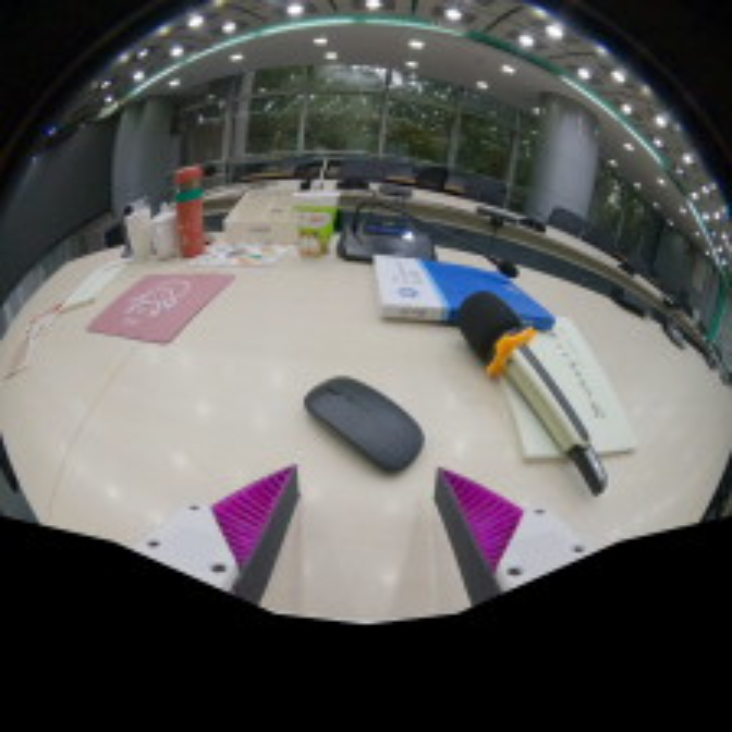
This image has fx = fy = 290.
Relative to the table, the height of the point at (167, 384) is 0 millimeters.
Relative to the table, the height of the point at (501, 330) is 57 millimeters.
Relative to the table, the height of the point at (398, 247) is 32 millimeters.
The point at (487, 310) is 66 millimeters above the table.
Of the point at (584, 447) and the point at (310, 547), the point at (310, 547) is lower.
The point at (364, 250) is 23 millimeters above the table.
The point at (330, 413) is 21 millimeters above the table.
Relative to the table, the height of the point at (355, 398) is 25 millimeters.
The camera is 207 millimeters above the table.
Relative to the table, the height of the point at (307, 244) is 37 millimeters.
